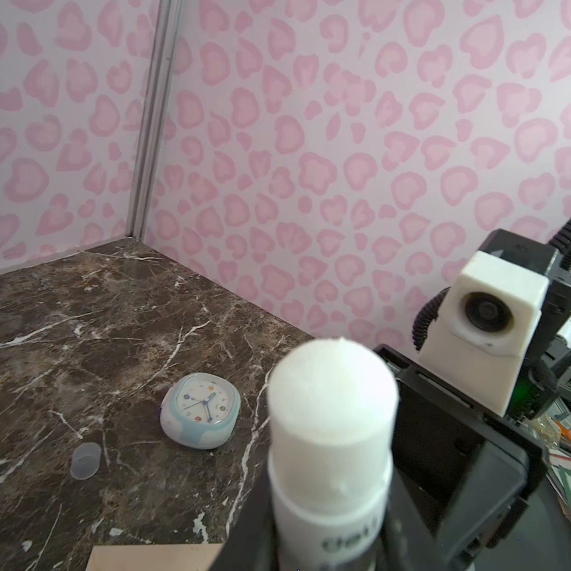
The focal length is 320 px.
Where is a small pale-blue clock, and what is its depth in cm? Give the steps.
Location: (200, 407)
Edge pixels: (164, 398), (235, 422)
Size in the image = √((235 - 164)² + (422 - 398)²) = 75 px
Real size ≈ 9.7 cm
Depth = focal length × real size / size in the image = 320 × 9.7 / 75 = 41.4 cm
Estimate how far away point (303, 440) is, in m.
0.050
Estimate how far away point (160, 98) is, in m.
0.691
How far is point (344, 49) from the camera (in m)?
0.615
